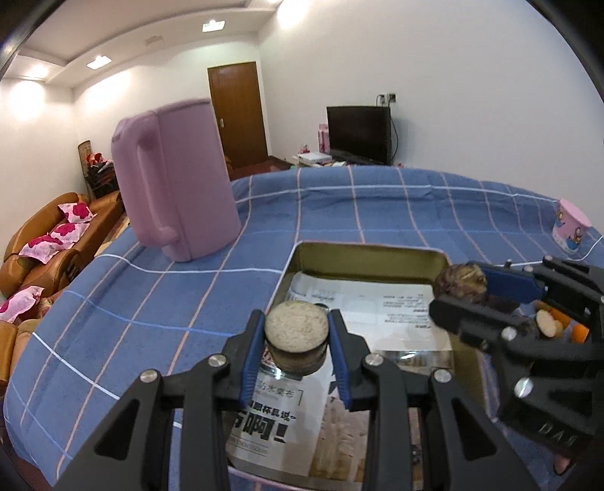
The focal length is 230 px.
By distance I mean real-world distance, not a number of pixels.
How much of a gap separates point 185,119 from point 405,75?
160.8cm

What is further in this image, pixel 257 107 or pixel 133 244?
pixel 257 107

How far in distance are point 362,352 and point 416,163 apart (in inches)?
64.90

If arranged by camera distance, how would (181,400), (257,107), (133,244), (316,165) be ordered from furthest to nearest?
(257,107), (316,165), (133,244), (181,400)

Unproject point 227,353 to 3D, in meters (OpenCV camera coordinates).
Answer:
(-0.027, 0.038, 0.084)

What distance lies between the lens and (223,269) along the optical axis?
27.3 cm

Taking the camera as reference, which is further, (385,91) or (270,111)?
(270,111)

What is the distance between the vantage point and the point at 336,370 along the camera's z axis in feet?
0.27

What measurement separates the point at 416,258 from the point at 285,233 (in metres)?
0.19

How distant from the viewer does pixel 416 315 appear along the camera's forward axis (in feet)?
0.62

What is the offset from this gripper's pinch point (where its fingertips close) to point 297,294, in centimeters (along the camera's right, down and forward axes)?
(0.2, 0.0, 9.1)

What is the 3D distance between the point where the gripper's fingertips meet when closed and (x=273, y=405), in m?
0.07

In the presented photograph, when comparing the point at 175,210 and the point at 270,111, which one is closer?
the point at 175,210

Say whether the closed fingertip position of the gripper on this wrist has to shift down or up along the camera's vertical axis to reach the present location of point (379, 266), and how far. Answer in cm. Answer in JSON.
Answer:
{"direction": "up", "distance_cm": 2.7}

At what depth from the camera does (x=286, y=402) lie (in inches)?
5.45

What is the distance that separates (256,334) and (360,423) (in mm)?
101

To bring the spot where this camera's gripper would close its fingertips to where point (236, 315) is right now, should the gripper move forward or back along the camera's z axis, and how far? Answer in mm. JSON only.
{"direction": "forward", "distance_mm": 79}

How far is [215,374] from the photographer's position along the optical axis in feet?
0.23

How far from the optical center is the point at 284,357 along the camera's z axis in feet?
0.34

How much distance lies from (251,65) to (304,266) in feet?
14.86

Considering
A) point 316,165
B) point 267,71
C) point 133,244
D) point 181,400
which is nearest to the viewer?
point 181,400

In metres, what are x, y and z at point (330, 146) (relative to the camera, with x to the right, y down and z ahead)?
(0.325, -1.050, 1.980)

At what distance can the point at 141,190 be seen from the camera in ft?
0.64

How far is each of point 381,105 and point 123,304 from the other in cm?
185.5

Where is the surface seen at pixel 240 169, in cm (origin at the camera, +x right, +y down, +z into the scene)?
(-100.3, -161.1, 388.9)

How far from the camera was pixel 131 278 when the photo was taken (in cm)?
26.5

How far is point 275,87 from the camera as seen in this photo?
291.9 centimetres
